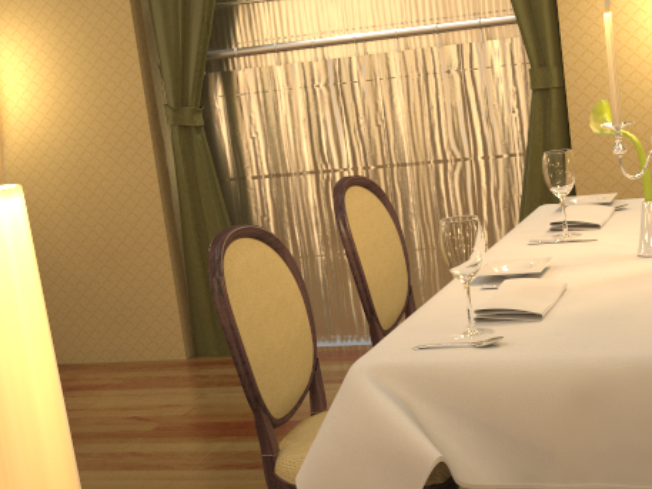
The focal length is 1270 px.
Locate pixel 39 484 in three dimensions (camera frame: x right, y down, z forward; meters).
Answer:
(-0.06, 0.05, 0.29)

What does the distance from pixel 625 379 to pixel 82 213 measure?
402cm

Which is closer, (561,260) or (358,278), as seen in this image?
(561,260)

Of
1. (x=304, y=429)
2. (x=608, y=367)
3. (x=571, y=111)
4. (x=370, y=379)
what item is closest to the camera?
(x=608, y=367)

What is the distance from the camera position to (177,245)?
576 centimetres

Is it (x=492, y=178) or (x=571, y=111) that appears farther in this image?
(x=492, y=178)

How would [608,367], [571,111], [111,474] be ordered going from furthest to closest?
1. [571,111]
2. [111,474]
3. [608,367]

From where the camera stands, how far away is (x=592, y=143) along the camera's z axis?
4909 millimetres

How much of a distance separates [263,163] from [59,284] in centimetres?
113

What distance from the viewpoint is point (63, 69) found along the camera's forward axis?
18.7ft

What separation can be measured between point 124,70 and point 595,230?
282 cm

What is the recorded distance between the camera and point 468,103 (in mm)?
5254

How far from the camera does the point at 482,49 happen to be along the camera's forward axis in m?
5.18

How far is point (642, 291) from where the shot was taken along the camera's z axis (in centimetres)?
260

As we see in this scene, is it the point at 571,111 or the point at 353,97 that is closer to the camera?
the point at 571,111

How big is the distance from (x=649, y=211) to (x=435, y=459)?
1.07 m

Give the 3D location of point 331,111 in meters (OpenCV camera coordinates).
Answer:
(0.03, -0.57, 5.47)

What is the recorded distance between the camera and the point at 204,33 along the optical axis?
546 cm

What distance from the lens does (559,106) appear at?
495cm

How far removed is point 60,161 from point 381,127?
1.48 metres

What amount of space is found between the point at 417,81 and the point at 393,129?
0.23 metres

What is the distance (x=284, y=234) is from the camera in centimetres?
567

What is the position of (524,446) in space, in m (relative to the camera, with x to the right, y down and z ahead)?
(0.35, 0.36, 2.24)
